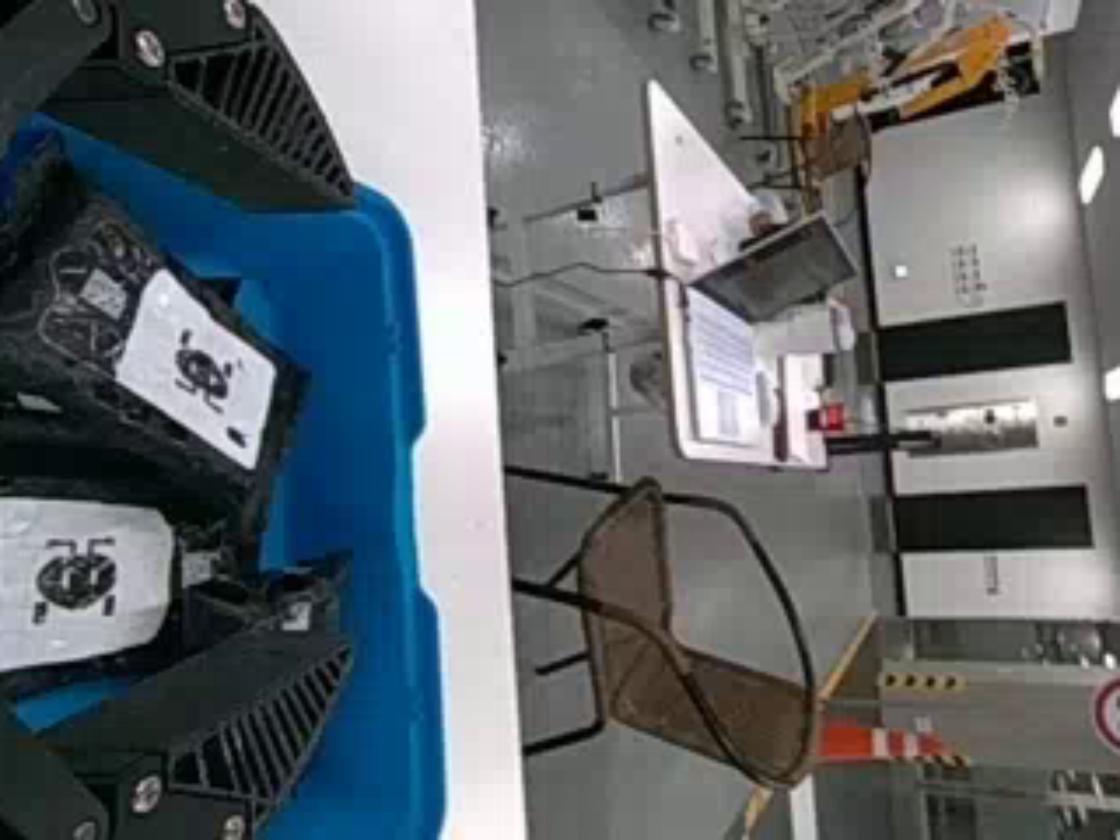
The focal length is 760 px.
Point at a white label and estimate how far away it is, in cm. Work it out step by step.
Location: (82, 568)
Edge pixels: (75, 659), (86, 505)
Apparent size = √((86 - 75)² + (659 - 505)²) = 154 px
True size ≈ 5.3 cm
Distance from the camera = focal length · true size / apparent size = 760 · 5.3 / 154 = 26.2 cm
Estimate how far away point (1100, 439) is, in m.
7.01
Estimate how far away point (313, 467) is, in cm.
38.7
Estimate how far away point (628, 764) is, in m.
2.49
